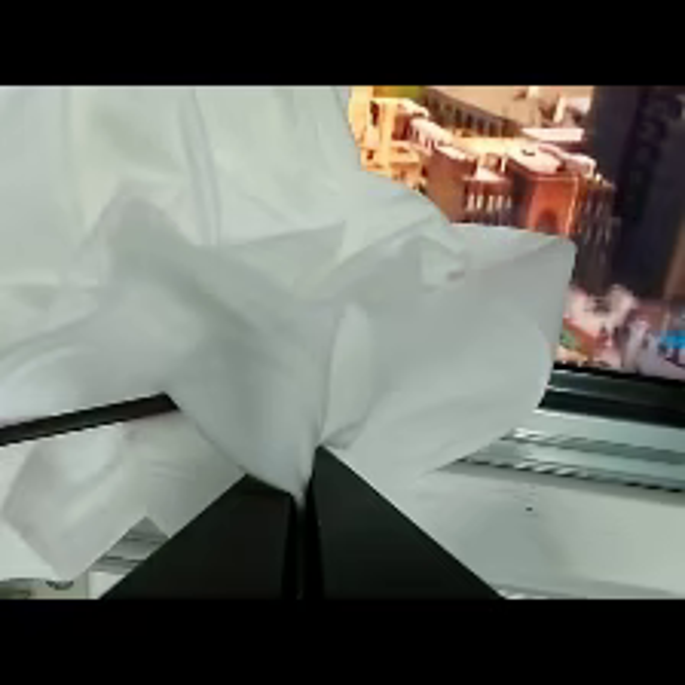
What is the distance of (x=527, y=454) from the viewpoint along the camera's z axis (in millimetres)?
399

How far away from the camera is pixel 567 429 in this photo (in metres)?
0.388

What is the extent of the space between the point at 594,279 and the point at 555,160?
64mm

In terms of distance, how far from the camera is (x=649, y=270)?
356 millimetres

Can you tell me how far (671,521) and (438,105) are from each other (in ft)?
0.883

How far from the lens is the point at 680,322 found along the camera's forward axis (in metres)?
0.362

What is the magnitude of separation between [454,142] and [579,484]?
20.7 cm

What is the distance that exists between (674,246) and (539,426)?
113 millimetres

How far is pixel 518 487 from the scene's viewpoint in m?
0.415

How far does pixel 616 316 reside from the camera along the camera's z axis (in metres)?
0.364

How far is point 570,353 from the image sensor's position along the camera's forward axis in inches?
14.70

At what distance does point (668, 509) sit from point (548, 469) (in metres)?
0.071

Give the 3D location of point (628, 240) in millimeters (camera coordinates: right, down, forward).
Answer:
(166, -70, 353)

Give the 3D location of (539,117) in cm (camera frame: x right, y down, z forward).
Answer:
(11.7, -12.7, 33.9)

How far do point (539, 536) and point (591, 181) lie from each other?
0.208m

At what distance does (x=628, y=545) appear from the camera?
41.8 cm

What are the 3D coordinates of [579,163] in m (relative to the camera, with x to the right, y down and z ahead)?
(0.138, -0.106, 0.345)

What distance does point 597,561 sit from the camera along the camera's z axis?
426 millimetres
